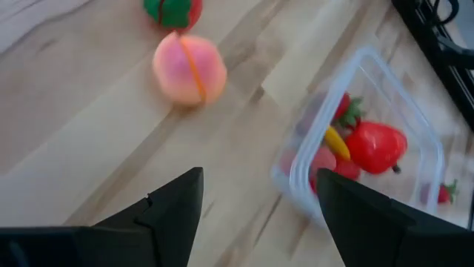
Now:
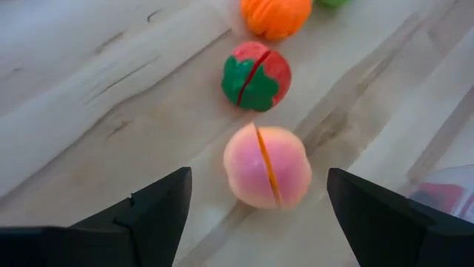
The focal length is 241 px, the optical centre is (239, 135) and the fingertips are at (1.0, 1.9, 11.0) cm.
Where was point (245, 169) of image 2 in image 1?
[171, 63]
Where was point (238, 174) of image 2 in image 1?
[166, 70]
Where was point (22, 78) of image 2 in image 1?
out of view
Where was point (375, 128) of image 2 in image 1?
[280, 52]
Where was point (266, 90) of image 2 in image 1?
[181, 5]
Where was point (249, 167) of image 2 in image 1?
[175, 60]
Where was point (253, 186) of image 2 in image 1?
[178, 75]
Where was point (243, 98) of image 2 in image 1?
[163, 14]
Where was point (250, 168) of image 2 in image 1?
[176, 62]
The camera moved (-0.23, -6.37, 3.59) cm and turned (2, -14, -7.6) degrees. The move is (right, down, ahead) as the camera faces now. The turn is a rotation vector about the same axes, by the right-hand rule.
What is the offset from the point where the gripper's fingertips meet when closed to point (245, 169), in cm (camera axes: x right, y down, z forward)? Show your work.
Match in image 1: (171, 63)
Lens distortion: small
Corrected for the turn = (171, 63) rotated by (-2, 14, 7.6) degrees = (241, 70)
Parallax in y = 70 - 169 = -99 px
Pixels from centre = 70 - 135 = -65 px
Depth = (focal length · move down - pixels from centre · move ahead) / parallax = (241 · (-6.37) - (-65) · 3.59) / (-99) = (-1535.17 - (-233.35)) / (-99) = -1301.82 / (-99) = 13.1 cm
Right of the camera = (x - centre x) · depth / focal length = (245 - 239) · 13.1 / 241 = 0.3 cm
Down from the camera = (y - centre y) · depth / focal length = (169 - 135) · 13.1 / 241 = 1.8 cm
Offset = (right, down, depth) - fingertips = (0.3, 1.8, 13.1) - (1.0, 1.9, 11.0) = (-0.7, -0.1, 2.1) cm
Is that point where the fingertips would close? no
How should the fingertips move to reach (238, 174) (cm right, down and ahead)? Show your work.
Match in image 1: (166, 70)
Lens distortion: small
Corrected for the turn = (166, 70) rotated by (-2, 14, 7.6) degrees = (235, 76)
Parallax in y = 76 - 174 = -98 px
Pixels from centre = 76 - 135 = -59 px
Depth = (focal length · move down - pixels from centre · move ahead) / parallax = (241 · (-6.37) - (-59) · 3.59) / (-98) = (-1535.17 - (-211.81)) / (-98) = -1323.36 / (-98) = 13.5 cm
Right of the camera = (x - centre x) · depth / focal length = (238 - 239) · 13.5 / 241 = -0.1 cm
Down from the camera = (y - centre y) · depth / focal length = (174 - 135) · 13.5 / 241 = 2.2 cm
Offset = (right, down, depth) - fingertips = (-0.1, 2.2, 13.5) - (1.0, 1.9, 11.0) = (-1.1, 0.3, 2.5) cm
Is that point where the fingertips would close? no
